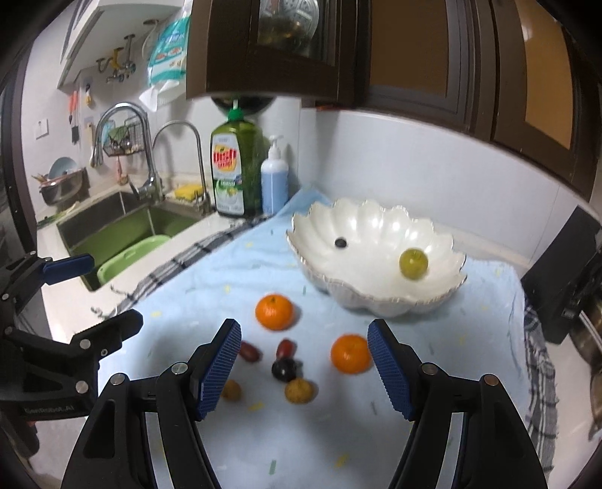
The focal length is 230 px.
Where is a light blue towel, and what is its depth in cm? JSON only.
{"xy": [301, 443], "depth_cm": 15.9}
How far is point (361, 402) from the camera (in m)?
0.195
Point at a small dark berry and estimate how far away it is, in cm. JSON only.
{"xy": [340, 242], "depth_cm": 40.9}
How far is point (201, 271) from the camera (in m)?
0.348
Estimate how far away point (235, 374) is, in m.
0.216
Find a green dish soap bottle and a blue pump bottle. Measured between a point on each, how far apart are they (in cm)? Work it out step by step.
Green dish soap bottle: at (235, 165), depth ≈ 43.4 cm
Blue pump bottle: at (274, 180), depth ≈ 46.2 cm
Difference in the image plane ≈ 8.3 cm
Depth difference = 46.2 - 43.4 = 2.8 cm
Distance = √(difference in the image plane² + depth difference²) = √(8.3² + 2.8²) = 8.8 cm
